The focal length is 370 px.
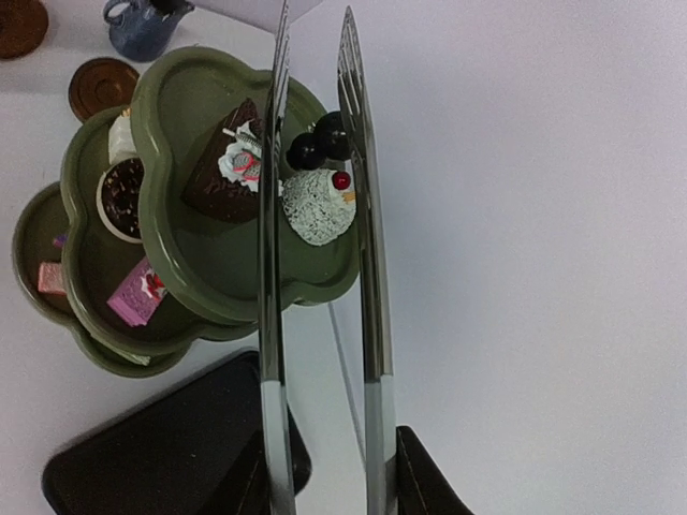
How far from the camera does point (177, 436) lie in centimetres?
38.6

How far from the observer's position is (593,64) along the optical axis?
0.358m

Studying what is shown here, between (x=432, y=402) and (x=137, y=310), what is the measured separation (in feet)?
1.649

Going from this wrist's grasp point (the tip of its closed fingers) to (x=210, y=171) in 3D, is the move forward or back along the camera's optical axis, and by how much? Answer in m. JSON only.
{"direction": "forward", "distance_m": 0.098}

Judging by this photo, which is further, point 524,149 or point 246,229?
point 524,149

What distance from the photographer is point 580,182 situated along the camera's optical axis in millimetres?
403

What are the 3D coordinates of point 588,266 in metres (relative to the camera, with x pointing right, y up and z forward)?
(0.333, -0.011, 0.409)

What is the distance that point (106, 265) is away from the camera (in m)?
0.244

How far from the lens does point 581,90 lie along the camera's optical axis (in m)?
0.377

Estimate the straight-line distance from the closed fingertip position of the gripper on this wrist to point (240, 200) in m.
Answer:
0.150

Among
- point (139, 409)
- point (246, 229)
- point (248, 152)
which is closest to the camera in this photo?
point (248, 152)

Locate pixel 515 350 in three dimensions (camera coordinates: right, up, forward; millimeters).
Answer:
(262, -134, 483)

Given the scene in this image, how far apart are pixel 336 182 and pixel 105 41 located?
421 millimetres

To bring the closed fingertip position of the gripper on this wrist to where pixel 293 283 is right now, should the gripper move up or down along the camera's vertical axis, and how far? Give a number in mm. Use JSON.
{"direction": "up", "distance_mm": 36}

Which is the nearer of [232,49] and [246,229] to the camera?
[246,229]

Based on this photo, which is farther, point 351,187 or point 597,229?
point 597,229

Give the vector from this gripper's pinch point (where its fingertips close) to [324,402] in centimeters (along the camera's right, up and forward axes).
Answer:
(-1.9, -19.4, 50.4)

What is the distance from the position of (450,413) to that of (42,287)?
0.595 m

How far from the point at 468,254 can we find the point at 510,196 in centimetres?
10.4

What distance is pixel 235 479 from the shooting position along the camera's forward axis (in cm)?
7.0

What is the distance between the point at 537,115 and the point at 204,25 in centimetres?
54.5

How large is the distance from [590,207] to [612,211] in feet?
0.100

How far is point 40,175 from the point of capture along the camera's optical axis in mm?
308

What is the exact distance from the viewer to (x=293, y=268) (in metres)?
0.244

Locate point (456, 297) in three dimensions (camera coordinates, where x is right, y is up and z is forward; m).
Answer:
(0.181, -0.059, 0.532)

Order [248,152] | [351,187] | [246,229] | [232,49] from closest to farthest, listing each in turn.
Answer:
1. [248,152]
2. [246,229]
3. [351,187]
4. [232,49]

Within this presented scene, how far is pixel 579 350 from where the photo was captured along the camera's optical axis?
0.426 metres
